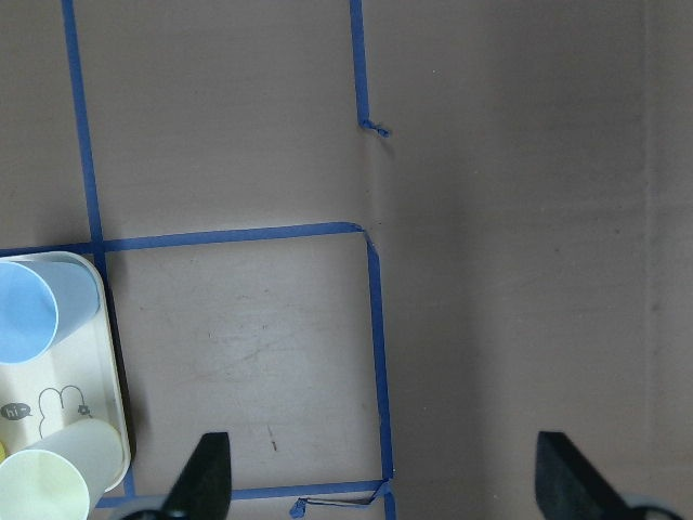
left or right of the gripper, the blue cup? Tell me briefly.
Going by the photo, left.
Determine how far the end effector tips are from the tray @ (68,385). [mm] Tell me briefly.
Looks like 402 mm.
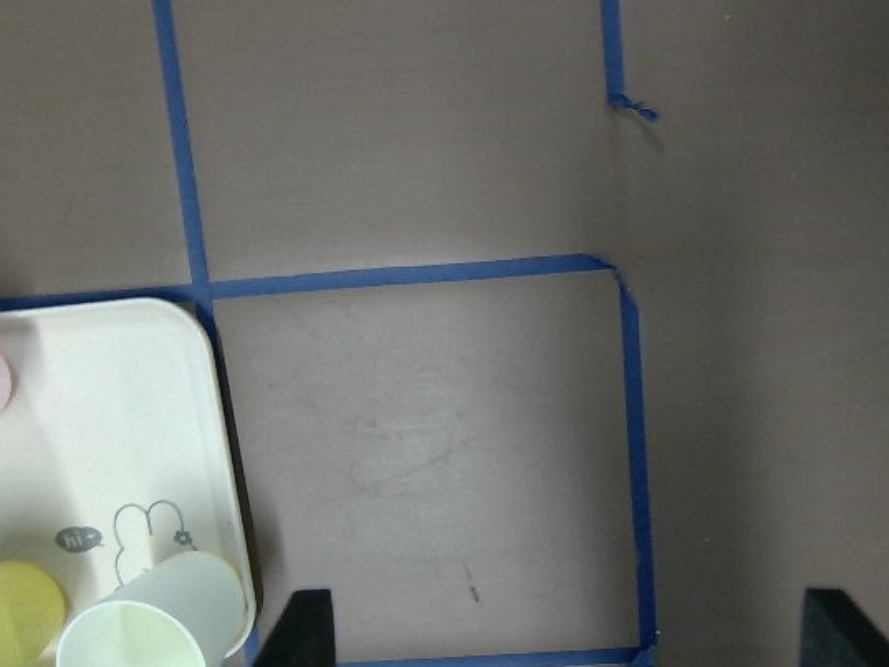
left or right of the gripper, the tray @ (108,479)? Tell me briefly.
Going by the photo, left.
